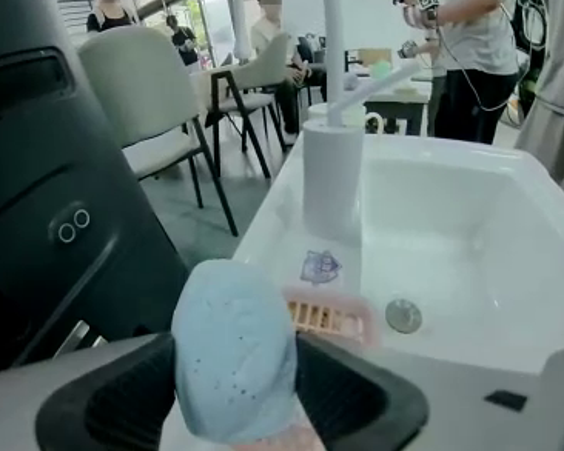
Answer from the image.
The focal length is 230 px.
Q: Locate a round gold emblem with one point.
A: I can't find the round gold emblem in this picture.
Q: How far away from the viewer does pixel [336, 347] sit, in cm? Answer in a sentence.
A: That's 10.0 centimetres.
